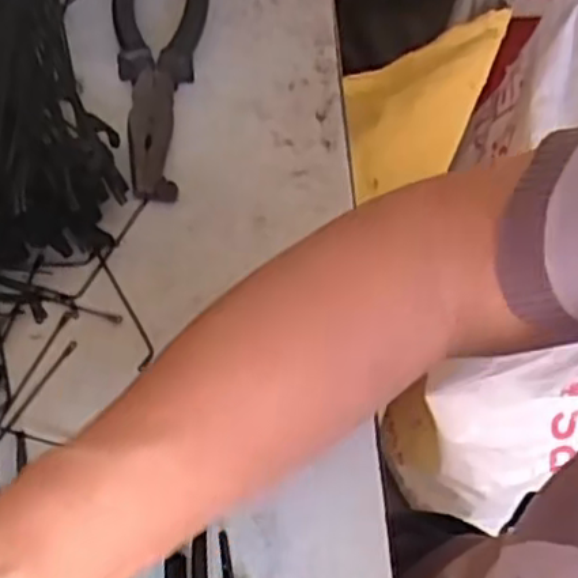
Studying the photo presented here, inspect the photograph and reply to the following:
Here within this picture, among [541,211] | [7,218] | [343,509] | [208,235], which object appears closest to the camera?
[541,211]

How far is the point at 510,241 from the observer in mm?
275

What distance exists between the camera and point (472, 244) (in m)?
0.290

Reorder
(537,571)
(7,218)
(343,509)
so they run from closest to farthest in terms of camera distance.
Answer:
1. (537,571)
2. (343,509)
3. (7,218)

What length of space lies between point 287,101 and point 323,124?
24 mm

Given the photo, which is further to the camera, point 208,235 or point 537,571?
point 208,235

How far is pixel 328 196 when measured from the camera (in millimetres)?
417

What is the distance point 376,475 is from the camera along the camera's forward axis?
32.5 cm

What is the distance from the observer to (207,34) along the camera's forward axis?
0.467 meters

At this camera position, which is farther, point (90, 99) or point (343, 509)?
point (90, 99)

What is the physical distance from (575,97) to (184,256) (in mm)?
481

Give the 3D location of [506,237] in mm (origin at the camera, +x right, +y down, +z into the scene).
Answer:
(67, -16, 275)

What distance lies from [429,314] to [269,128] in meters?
0.178

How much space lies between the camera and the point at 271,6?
49.1 centimetres

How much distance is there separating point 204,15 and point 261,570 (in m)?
0.301

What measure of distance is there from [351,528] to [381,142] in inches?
14.06

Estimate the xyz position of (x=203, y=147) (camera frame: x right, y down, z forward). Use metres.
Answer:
(-0.044, -0.071, 0.425)

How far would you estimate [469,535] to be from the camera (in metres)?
0.549

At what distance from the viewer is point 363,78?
64.7 cm

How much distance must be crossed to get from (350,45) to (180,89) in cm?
40.1

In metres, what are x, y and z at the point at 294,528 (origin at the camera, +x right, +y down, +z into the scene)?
(0.001, 0.089, 0.318)

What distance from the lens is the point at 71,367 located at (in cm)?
35.3
